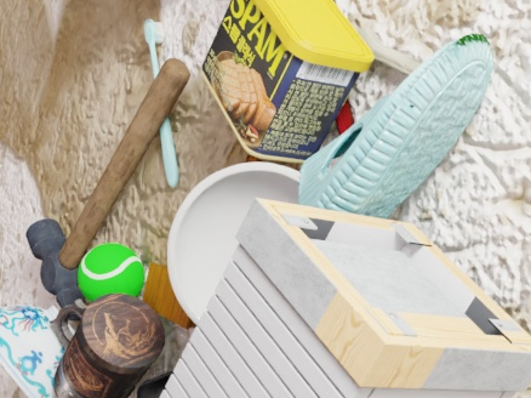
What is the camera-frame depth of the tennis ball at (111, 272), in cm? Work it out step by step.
Edge pixels: (76, 272), (146, 272)
Real size parallel to the image plane ≈ 6.9 cm
Size in the image = 146 − 76 = 70 px
Focal length ≈ 1110 px
Depth = focal length × real size ÷ size in the image = 1110 × 6.9 ÷ 70 = 109.4 cm
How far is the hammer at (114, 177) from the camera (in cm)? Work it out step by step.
Edge pixels: (179, 60), (58, 305)
Real size parallel to the image plane ≈ 27.7 cm
Size in the image = √((179 − 58)² + (305 − 60)²) = 273 px
Depth = focal length × real size ÷ size in the image = 1110 × 27.7 ÷ 273 = 112.6 cm
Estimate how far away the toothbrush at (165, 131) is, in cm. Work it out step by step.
Edge pixels: (150, 19), (175, 186)
Real size parallel to the image plane ≈ 16.8 cm
Size in the image = √((175 − 150)² + (186 − 19)²) = 169 px
Depth = focal length × real size ÷ size in the image = 1110 × 16.8 ÷ 169 = 110.3 cm
